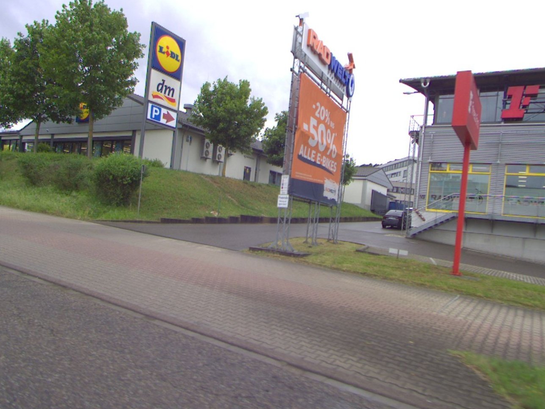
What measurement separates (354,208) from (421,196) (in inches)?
738

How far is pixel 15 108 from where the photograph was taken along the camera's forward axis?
32.5 metres

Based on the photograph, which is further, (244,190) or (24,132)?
(24,132)

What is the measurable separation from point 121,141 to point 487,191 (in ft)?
93.2

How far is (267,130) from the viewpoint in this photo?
38133 mm

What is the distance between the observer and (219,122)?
97.8 ft

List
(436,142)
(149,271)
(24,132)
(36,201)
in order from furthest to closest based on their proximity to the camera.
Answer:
1. (24,132)
2. (436,142)
3. (36,201)
4. (149,271)

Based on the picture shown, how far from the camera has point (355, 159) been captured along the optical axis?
47.1 metres

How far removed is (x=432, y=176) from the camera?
26091mm

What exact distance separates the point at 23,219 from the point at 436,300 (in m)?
14.3

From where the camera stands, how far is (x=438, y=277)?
35.5 feet

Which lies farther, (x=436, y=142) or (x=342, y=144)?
(x=436, y=142)

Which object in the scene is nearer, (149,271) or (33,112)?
(149,271)

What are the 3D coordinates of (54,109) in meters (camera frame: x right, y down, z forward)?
(-17.63, -7.39, 33.74)

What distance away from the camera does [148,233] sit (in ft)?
51.5

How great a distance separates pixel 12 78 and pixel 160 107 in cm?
1304

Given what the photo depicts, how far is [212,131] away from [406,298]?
2533cm

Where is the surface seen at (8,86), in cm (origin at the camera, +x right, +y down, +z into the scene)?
(-1938, -834, 3056)

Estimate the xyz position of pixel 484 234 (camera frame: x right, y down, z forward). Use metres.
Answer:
(12.21, 1.69, 24.34)

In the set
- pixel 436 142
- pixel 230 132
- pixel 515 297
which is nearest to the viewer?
pixel 515 297

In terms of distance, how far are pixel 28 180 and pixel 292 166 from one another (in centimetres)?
1886

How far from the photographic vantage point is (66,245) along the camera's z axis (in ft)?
35.4

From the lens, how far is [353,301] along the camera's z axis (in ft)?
25.4
